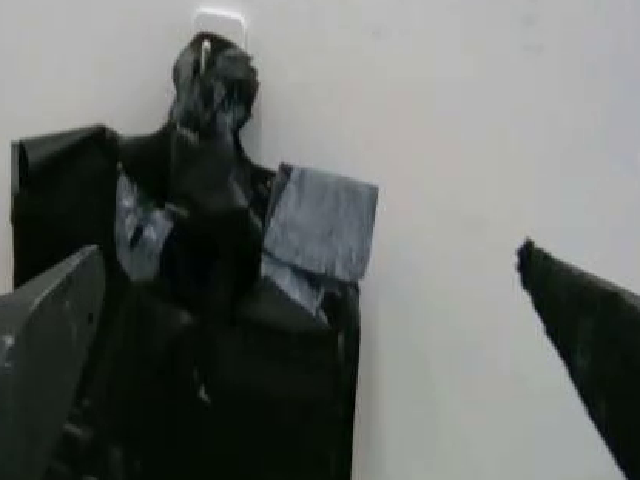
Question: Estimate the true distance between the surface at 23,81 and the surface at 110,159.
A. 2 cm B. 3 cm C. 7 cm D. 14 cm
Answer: D

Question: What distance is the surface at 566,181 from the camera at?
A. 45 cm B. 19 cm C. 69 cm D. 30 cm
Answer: A

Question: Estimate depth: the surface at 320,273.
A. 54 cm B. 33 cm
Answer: B

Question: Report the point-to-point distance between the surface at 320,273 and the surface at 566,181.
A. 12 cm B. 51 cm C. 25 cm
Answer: C

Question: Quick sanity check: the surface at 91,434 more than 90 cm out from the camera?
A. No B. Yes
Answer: A

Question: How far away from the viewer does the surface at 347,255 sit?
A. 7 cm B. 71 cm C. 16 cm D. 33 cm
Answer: D

